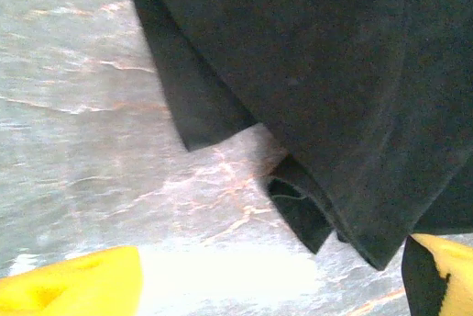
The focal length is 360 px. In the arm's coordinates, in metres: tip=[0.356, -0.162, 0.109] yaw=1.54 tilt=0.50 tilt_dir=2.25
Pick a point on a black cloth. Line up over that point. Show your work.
Black cloth: pixel (387, 33)
Going straight down, the gripper lands at: (199, 168)
Gap right in the image ≈ 0.100 m
Gap up in the image ≈ 0.066 m
Image right, in the arm's axes = (cos(yaw), sin(yaw)) = (cos(1.54), sin(1.54)) = (0.031, 1.000)
Image up, in the arm's axes = (-sin(yaw), cos(yaw)) = (-1.000, 0.031)
Move = gap right × image right + gap up × image up = 0.100 × (0.031, 1.000) + 0.066 × (-1.000, 0.031) = (-0.063, 0.102) m
Target = tip + move = (0.356, -0.162) + (-0.063, 0.102) = (0.293, -0.060) m
Length of the move = √((-0.063)² + 0.102²) = 0.120 m
Lined up before the move (within 0.02 m)? 0.120 ≥ 0.02, so no
